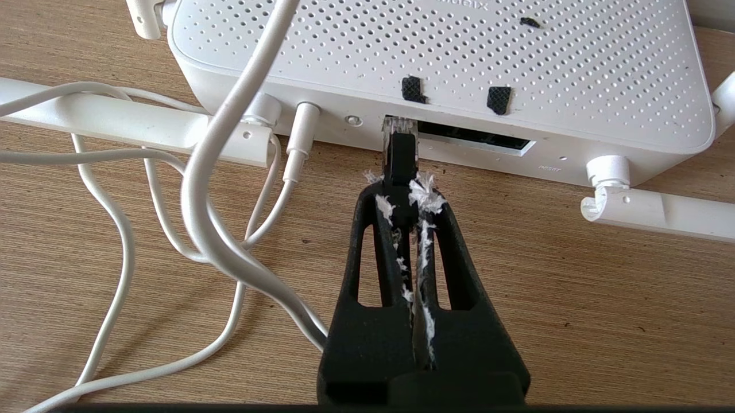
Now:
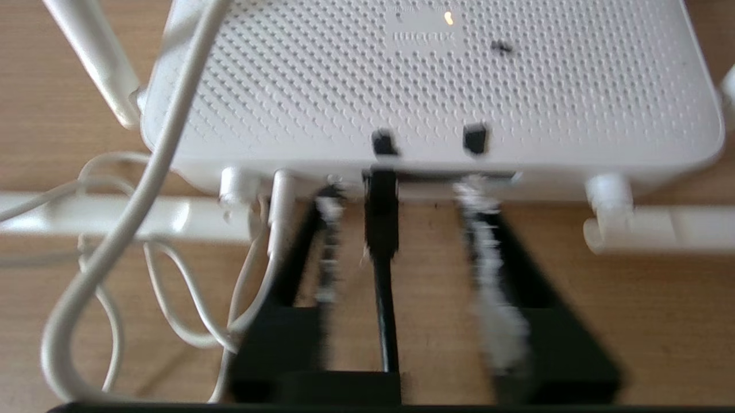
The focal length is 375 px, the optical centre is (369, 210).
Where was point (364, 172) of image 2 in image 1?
[387, 117]
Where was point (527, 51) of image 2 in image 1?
[553, 32]
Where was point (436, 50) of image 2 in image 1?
[470, 16]
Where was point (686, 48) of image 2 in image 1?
[689, 55]
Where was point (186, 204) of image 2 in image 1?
[203, 118]
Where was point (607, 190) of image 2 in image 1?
[609, 170]
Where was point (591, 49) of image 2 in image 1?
[609, 41]
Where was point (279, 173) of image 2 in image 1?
[303, 105]
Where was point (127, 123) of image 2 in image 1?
[147, 35]
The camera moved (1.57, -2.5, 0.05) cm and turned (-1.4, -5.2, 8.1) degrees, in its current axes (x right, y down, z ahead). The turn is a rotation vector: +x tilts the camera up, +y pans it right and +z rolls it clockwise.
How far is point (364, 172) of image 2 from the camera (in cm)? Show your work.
In image 1: (387, 117)
Lens distortion: small
With the camera's turn undone = (387, 117) rotated by (1.4, 5.2, -8.1) degrees = (407, 102)
Disparity in y = 102 - 172 = -70 px
Pixels from centre = 102 - 210 = -108 px
Depth = (focal length * move down - pixels from centre * move ahead) / disparity = (375 * (-2.5) - (-108) * 0.05) / (-70) = (-937.5 - (-5.4)) / (-70) = -932.1 / (-70) = 13.3 cm
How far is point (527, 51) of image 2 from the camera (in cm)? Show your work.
In image 1: (553, 32)
Lens distortion: small
With the camera's turn undone = (553, 32) rotated by (1.4, 5.2, -8.1) degrees = (570, -17)
Disparity in y = -17 - 51 = -68 px
Pixels from centre = -17 - 210 = -227 px
Depth = (focal length * move down - pixels from centre * move ahead) / disparity = (375 * (-2.5) - (-227) * 0.05) / (-68) = (-937.5 - (-11.35)) / (-68) = -926.15 / (-68) = 13.6 cm
